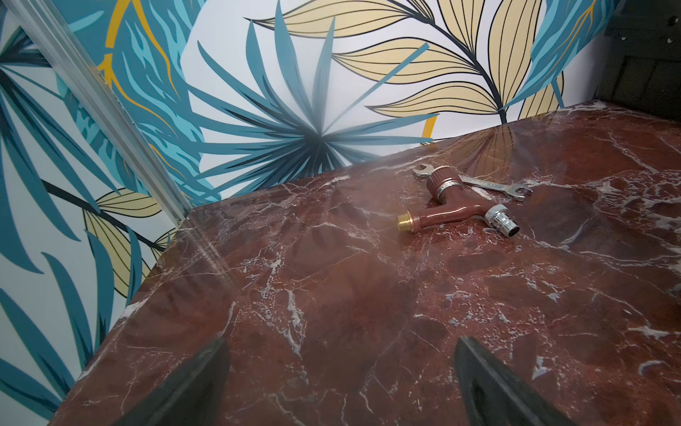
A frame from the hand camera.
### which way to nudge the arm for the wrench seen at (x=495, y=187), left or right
The wrench seen at (x=495, y=187)? right.

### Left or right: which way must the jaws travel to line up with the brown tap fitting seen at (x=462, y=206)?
I'd say right.

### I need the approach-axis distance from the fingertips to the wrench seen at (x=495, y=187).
About 21.9 cm along the axis.

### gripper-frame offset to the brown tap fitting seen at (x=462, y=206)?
Go 13.6 cm to the right, 2.6 cm down and 17.7 cm forward.

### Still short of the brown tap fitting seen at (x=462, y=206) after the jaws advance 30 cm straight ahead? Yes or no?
no

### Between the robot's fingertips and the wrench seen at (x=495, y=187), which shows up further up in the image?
The wrench seen at (x=495, y=187) is further up in the image.

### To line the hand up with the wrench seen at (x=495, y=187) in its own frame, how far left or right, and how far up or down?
The sideways and vertical offset from the gripper's axis to the wrench seen at (x=495, y=187) is 19.7 cm to the right and 2.1 cm down.

